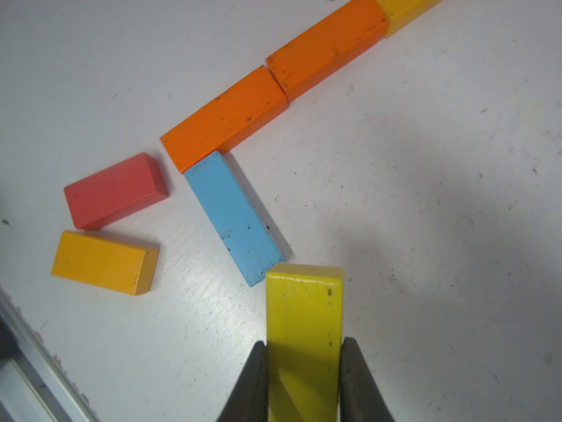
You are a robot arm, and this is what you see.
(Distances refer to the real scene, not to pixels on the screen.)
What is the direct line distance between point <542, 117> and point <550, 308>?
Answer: approx. 13 centimetres
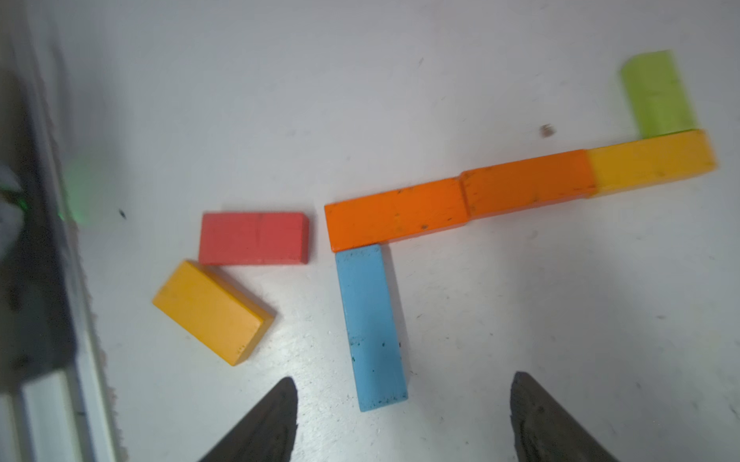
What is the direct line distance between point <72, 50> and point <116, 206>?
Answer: approx. 12 centimetres
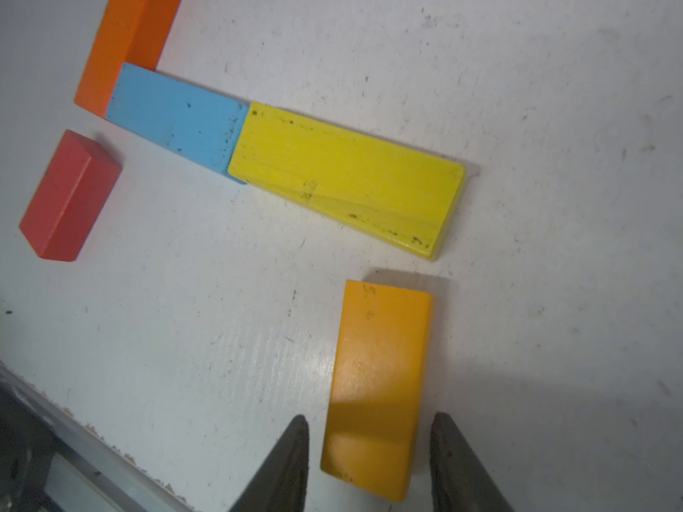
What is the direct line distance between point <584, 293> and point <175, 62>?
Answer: approx. 21 centimetres
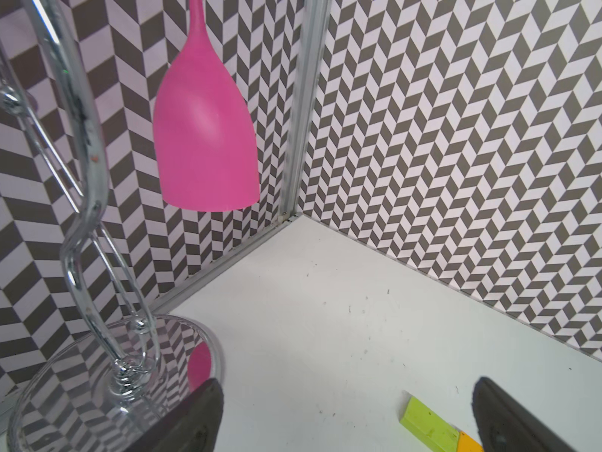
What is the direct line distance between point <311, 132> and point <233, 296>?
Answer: approx. 36 centimetres
